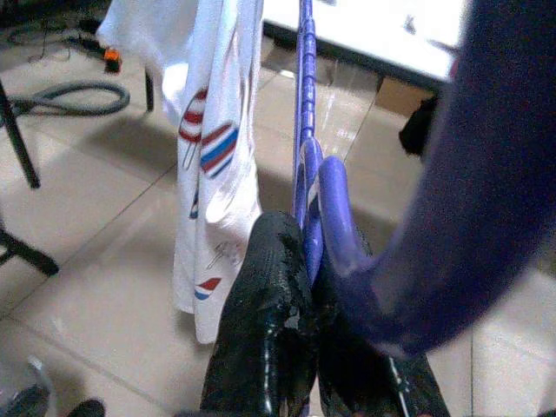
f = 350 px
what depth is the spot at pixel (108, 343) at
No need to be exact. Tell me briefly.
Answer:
The camera is 78 cm from the spot at pixel (108, 343).
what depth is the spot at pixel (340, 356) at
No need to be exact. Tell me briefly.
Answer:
The camera is 6 cm from the spot at pixel (340, 356).
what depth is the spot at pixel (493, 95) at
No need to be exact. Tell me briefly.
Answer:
The camera is 5 cm from the spot at pixel (493, 95).
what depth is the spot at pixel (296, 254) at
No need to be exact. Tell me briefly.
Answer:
The camera is 7 cm from the spot at pixel (296, 254).
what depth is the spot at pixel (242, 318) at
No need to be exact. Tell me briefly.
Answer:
The camera is 6 cm from the spot at pixel (242, 318).
